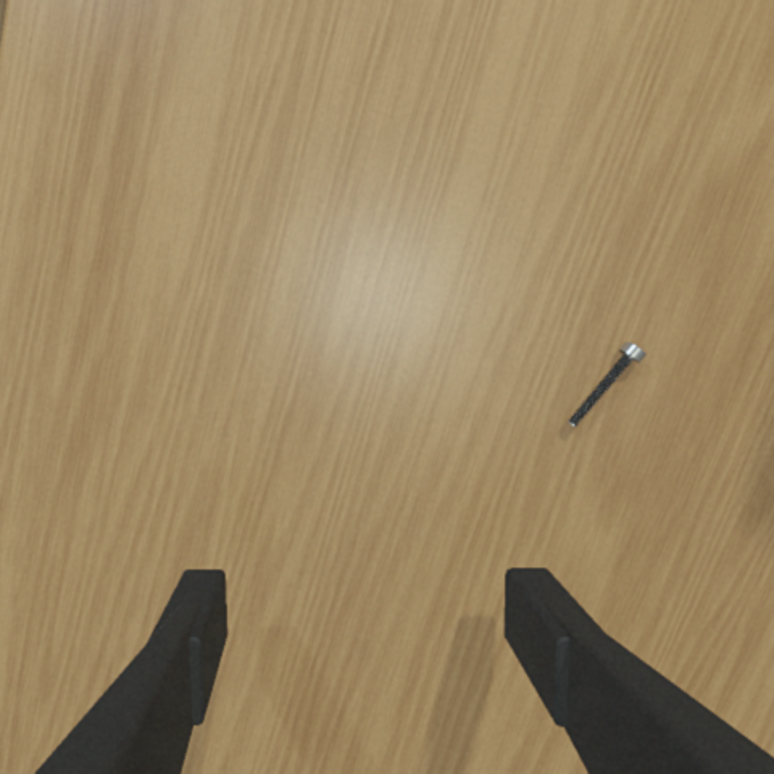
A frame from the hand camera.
EE-frame vertical error the bolt at (610, 378) (inches): 2 up
the point at (113, 550) distance (gripper tips) (inches): 3
fingertip distance (the point at (60, 602)) (inches): 4
required lateral move for the bolt at (610, 378): right
